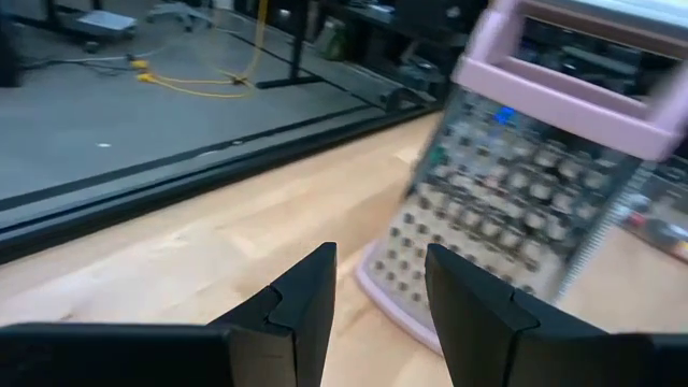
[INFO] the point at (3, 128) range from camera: 168.2 centimetres
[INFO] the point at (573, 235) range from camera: 19.6 centimetres
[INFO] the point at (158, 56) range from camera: 288.8 centimetres
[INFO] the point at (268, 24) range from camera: 452.2 centimetres
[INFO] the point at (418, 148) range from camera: 54.4 centimetres
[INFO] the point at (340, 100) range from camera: 302.9 centimetres
